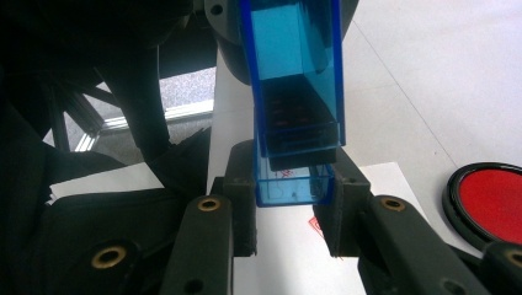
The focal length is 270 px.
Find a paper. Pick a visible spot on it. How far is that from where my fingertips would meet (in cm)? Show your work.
Where the fingertips would meet: pixel (281, 162), depth ≈ 11.2 cm
Paper: pixel (131, 178), depth ≈ 27.1 cm
Forward = object depth - fingertip depth = 27.1 - 11.2 = 15.9 cm
Right of the fingertips ≈ -14.0 cm
Down from the fingertips ≈ 2.6 cm
Total distance = √(forward² + right² + down²) = √(15.9² + (-14.0)² + 2.6²) = 21.3 cm
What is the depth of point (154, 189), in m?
0.275
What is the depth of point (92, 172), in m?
0.289
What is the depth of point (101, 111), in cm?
137.1
